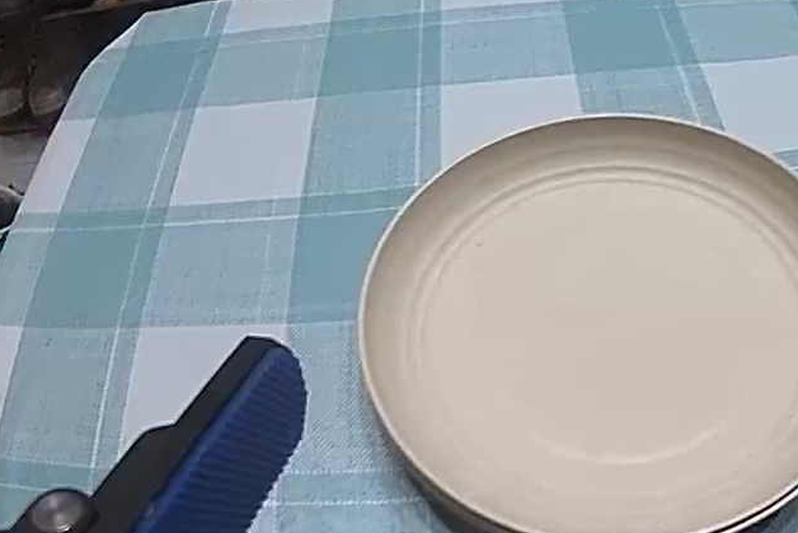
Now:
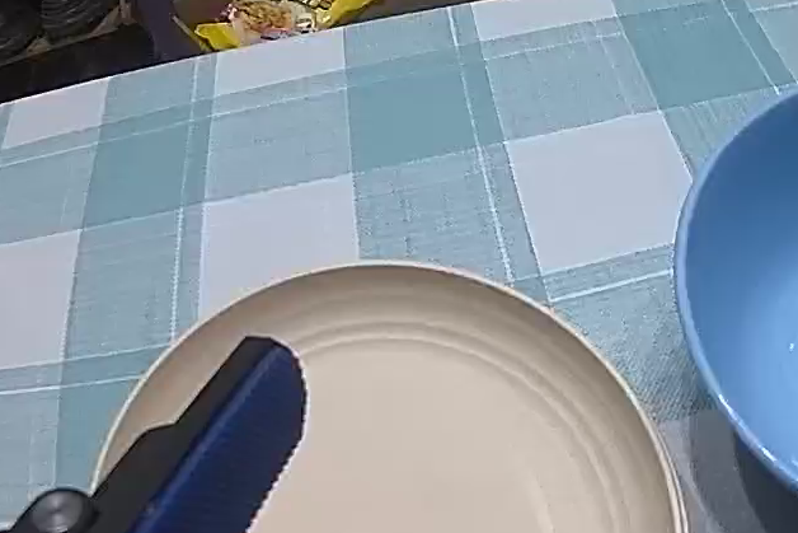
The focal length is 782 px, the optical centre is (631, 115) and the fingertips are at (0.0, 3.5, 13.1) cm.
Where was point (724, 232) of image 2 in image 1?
out of view
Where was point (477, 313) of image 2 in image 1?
[700, 160]
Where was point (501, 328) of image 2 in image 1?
[725, 173]
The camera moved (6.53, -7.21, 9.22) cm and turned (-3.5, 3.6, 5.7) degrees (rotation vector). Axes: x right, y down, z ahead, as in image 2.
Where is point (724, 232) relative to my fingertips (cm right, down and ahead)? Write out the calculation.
Match in image 1: out of view, so can't triangulate
Depth by eye: about 24.9 cm
Right of the camera = (x - centre x) * depth / focal length = (724 - 631) * 24.9 / 782 = 3.0 cm
Down from the camera = (y - centre y) * depth / focal length = (232 - 115) * 24.9 / 782 = 3.7 cm
Offset = (right, down, depth) - fingertips = (3.0, 3.7, 24.9) - (0.0, 3.5, 13.1) = (3.0, 0.2, 11.8) cm
Between the fingers? no
